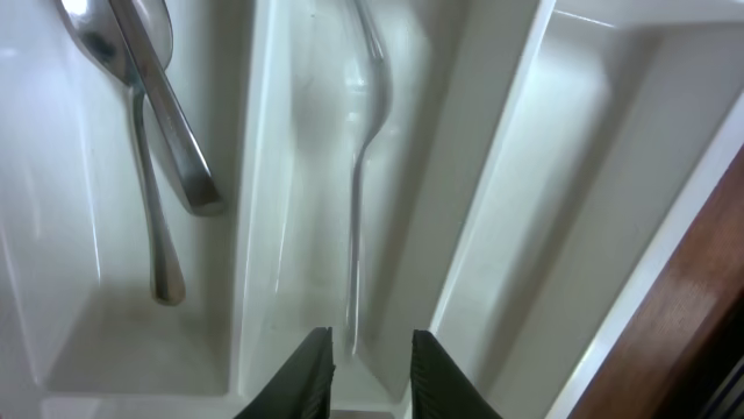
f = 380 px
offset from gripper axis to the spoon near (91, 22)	Left: 12.2 cm, up: 7.7 cm.
